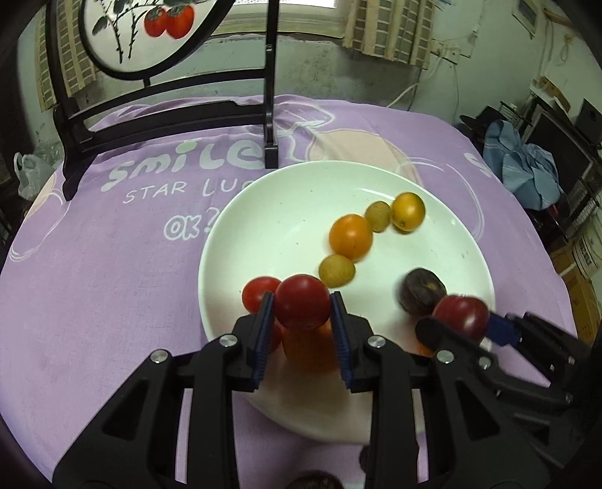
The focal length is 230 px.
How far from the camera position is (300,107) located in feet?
1.198

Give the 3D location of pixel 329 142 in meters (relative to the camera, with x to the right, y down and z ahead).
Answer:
(0.039, -0.131, 0.296)

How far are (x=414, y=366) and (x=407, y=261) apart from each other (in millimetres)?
153

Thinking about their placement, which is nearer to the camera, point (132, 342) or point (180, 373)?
point (180, 373)

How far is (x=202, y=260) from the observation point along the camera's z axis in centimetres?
15.0

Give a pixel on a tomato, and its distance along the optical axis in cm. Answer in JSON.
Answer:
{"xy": [303, 307], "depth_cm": 10.4}

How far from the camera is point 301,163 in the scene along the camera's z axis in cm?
22.6

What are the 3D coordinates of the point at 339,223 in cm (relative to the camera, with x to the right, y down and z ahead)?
(3.0, -1.2, 18.0)

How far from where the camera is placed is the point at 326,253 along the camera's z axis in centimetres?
20.0

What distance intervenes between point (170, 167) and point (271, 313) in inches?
9.60

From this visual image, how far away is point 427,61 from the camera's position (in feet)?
1.818

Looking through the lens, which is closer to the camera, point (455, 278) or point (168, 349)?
point (168, 349)

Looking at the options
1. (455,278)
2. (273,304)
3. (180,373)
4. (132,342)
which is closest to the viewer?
(180,373)

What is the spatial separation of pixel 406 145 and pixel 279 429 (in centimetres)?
37.8

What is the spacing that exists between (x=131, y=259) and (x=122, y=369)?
101 millimetres

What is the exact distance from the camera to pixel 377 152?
0.285m

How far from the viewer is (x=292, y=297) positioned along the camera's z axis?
0.105 m

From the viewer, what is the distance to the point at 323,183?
0.763 feet
